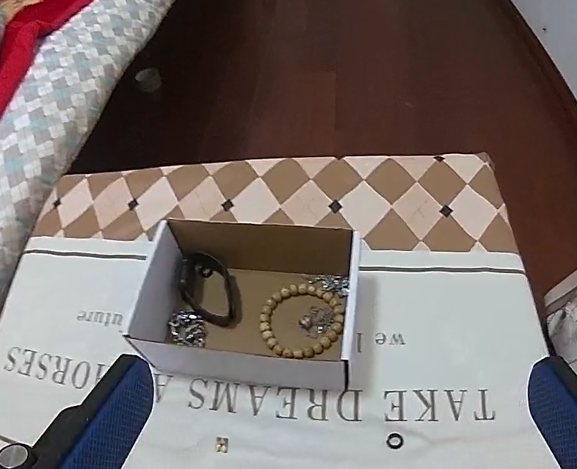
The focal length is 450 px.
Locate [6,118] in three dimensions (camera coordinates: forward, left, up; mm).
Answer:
(640, 483, 190)

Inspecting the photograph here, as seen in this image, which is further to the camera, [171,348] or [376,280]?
[376,280]

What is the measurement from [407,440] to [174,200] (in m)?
0.361

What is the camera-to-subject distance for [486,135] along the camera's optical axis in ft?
3.893

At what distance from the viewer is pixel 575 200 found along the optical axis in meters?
1.018

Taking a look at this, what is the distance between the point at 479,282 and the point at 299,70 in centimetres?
120.6

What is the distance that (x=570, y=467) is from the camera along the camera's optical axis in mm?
75

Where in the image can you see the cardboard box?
[245, 310]

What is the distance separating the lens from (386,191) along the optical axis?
49.6cm

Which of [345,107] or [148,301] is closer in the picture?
[148,301]

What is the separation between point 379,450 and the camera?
0.332 meters

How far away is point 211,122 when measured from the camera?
1325 mm

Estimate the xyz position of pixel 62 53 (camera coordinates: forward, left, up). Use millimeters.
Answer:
(763, 454, 350)

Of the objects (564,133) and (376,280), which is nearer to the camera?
(376,280)

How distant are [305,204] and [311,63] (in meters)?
1.122

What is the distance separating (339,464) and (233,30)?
170.2 centimetres

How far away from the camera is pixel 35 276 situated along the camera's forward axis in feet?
1.565

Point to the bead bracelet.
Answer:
(302, 321)

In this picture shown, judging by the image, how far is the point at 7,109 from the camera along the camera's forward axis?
652 mm
